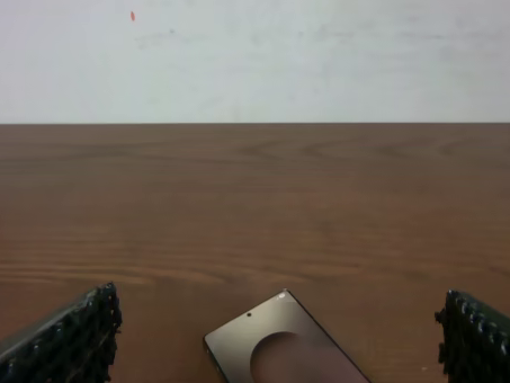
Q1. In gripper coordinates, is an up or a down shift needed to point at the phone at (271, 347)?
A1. Down.

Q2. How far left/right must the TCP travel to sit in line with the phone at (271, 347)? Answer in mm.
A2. Left: 11mm.

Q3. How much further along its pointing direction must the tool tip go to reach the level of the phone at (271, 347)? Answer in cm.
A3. 10.6cm.

